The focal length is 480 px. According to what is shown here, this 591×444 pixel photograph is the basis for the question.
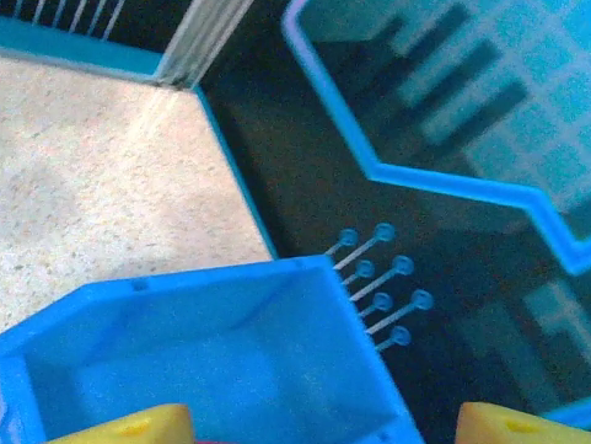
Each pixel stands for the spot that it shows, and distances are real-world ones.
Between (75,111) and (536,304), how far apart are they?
1.481 ft

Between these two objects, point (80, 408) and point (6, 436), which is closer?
point (6, 436)

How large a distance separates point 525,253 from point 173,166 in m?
0.35

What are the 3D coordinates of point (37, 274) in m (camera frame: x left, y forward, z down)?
(0.193, 0.365, 0.040)

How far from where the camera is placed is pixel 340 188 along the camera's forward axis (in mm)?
495

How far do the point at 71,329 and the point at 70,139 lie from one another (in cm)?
24.0

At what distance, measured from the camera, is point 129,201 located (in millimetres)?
457

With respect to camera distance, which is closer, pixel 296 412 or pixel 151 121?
pixel 296 412

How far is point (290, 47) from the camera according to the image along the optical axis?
1.769 ft

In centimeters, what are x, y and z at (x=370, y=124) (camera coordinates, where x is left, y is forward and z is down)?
(-7.3, 46.8, -9.3)

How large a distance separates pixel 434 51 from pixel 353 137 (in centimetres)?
11.0

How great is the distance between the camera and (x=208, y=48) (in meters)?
0.62

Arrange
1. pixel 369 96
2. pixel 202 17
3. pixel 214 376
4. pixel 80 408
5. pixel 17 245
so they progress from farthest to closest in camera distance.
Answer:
1. pixel 202 17
2. pixel 369 96
3. pixel 214 376
4. pixel 17 245
5. pixel 80 408

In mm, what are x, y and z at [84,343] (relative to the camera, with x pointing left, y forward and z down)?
(134, 306, 77)

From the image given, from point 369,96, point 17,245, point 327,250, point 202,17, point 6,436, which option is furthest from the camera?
point 202,17

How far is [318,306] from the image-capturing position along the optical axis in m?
0.40

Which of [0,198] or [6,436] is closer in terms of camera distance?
[6,436]

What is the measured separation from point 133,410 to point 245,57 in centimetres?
41.8

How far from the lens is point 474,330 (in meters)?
0.40

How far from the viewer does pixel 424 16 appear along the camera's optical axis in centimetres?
42.8

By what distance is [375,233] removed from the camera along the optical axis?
46.7 cm

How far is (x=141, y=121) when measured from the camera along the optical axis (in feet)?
1.74

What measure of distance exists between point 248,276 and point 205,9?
38.3cm
